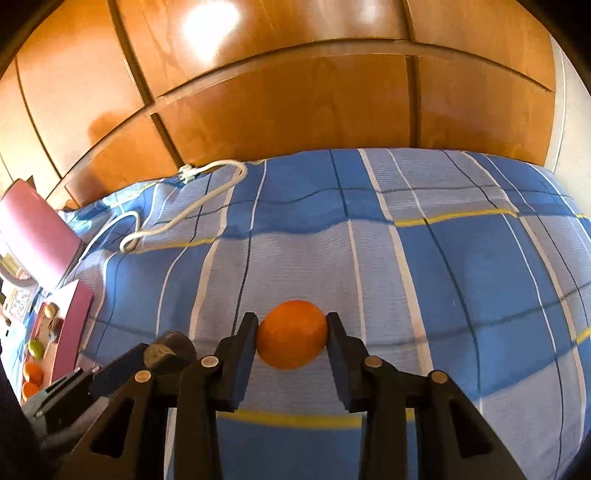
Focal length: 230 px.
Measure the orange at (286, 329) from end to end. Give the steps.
Physical size ~ 3.1 cm
Opposite edges: (269, 312), (314, 357)
Size in the image = sqrt((314 - 269)**2 + (357 - 312)**2) = 64 px
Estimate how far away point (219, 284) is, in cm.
19.1
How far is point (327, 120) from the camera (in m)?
0.276
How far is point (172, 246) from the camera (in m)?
0.235
